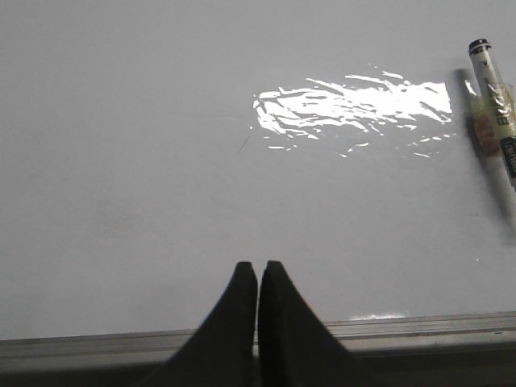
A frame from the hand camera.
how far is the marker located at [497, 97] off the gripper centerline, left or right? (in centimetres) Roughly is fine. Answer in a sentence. I need to move sideways to line up with the marker located at [497, 97], and the move is 18 centimetres to the right.
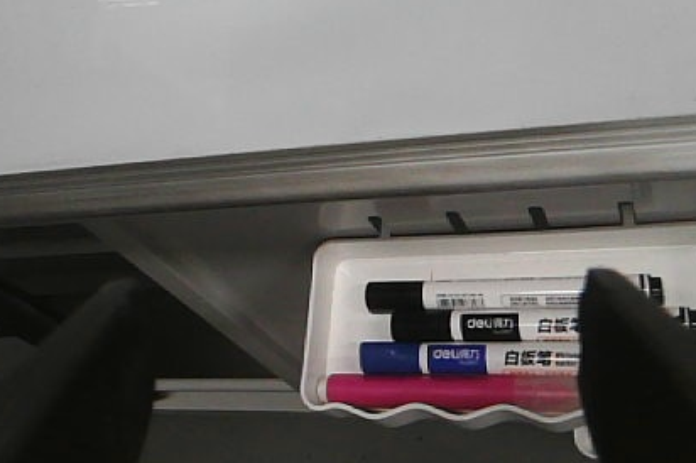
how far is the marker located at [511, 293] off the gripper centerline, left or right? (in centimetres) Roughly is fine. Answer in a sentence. I need to move sideways to line up with the marker located at [511, 293], and the move is 8 centimetres to the right.
